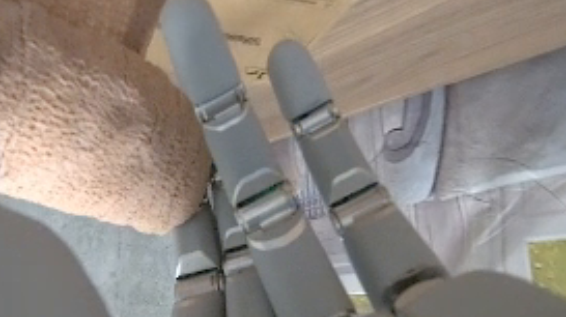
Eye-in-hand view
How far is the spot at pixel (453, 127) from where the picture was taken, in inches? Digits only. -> 25.7
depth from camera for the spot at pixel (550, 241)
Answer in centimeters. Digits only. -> 54.3
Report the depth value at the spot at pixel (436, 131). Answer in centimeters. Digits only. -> 66.9
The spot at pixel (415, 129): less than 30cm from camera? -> nope
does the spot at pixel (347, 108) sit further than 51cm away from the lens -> yep
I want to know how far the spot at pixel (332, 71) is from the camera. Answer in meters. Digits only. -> 0.595
